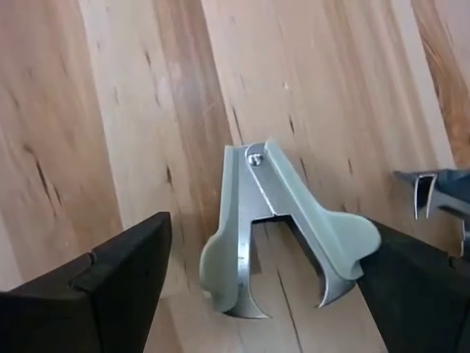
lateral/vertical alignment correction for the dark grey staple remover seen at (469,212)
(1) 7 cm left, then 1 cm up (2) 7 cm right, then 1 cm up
(2)
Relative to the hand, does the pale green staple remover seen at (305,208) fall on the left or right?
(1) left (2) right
(2)
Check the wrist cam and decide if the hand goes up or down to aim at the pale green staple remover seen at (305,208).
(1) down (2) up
(2)
